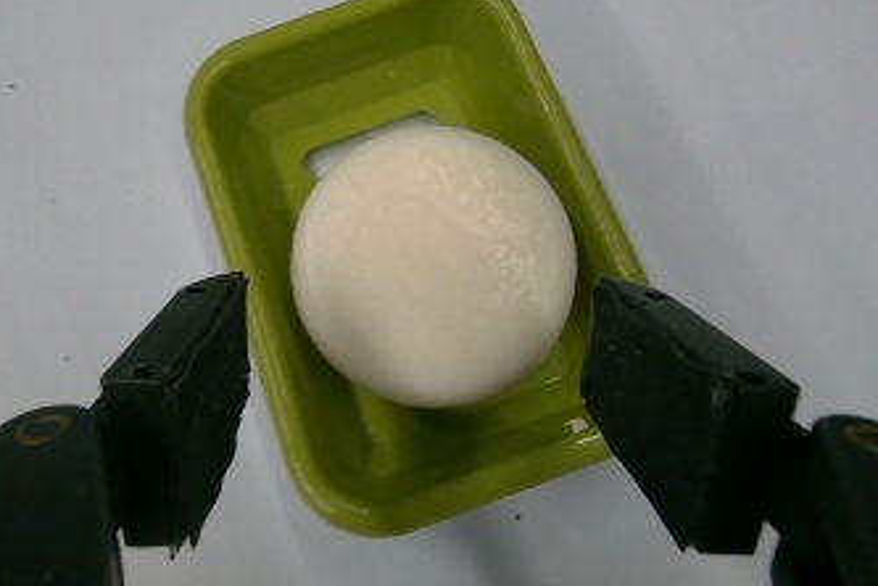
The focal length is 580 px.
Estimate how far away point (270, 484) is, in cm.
16.1
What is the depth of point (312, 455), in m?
0.13
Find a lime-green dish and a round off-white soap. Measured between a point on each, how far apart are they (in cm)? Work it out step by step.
Lime-green dish: pixel (228, 112), depth: about 15.6 cm
Round off-white soap: pixel (431, 262), depth: about 12.2 cm
Difference across the image: about 6.6 cm
Depth difference = 15.6 - 12.2 = 3.4 cm
Distance = sqrt(difference across the image^2 + depth difference^2) = sqrt(6.6^2 + 3.4^2) = 7.4 cm
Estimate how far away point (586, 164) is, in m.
0.14
